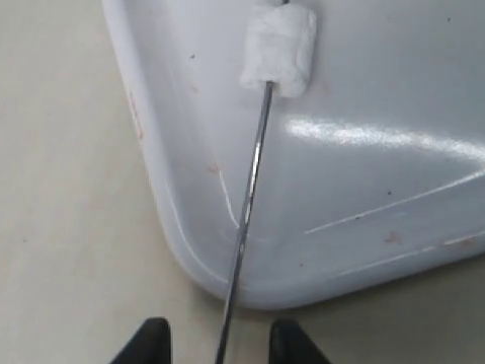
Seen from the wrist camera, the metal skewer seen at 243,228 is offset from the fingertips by 6 mm right.
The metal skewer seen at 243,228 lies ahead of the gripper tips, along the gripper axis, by 37 mm.
